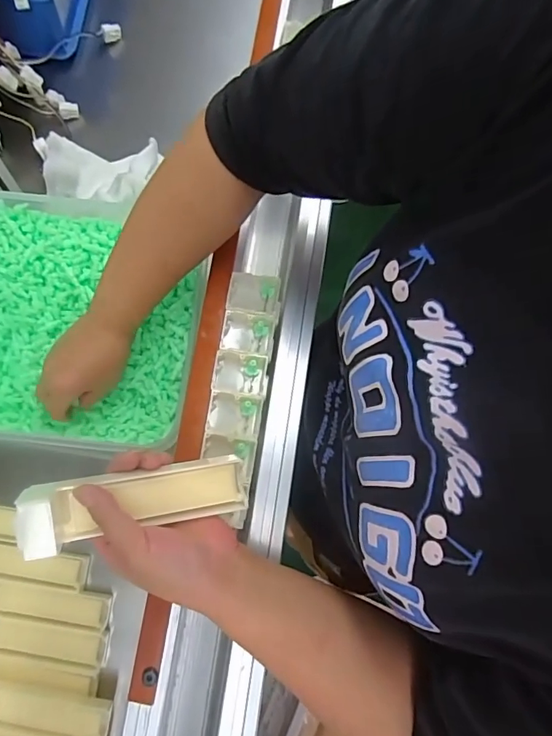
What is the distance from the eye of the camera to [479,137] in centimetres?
22.0

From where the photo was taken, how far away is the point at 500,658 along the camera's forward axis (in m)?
0.210

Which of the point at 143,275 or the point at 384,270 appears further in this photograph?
the point at 143,275

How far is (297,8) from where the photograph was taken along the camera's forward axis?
0.764m

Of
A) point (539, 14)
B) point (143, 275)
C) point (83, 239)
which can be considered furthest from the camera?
point (83, 239)

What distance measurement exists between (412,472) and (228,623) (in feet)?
0.467

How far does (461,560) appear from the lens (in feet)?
0.716

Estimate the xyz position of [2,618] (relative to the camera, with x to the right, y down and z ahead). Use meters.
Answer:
(-0.279, 0.256, 0.406)

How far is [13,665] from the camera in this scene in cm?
39.3

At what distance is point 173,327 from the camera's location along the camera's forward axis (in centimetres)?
44.7

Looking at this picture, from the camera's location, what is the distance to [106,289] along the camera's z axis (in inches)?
14.95

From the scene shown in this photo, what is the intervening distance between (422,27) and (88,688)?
548 mm

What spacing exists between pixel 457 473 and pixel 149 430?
0.944ft

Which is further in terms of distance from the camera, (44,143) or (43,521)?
(44,143)

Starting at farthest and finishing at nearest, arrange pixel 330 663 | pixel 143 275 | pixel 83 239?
pixel 83 239 > pixel 143 275 > pixel 330 663

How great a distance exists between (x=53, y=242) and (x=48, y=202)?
4.4 cm

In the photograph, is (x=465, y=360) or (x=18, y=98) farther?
(x=18, y=98)

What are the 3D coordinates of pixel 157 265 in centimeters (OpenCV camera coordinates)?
(-10.1, -8.3, 37.2)

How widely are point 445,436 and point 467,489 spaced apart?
2.7 cm

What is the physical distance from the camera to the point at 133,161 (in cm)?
56.1

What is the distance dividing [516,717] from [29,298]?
48.6 centimetres

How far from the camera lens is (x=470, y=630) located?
0.734 feet

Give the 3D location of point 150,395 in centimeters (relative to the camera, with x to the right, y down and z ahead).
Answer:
(-12.9, 3.0, 44.2)
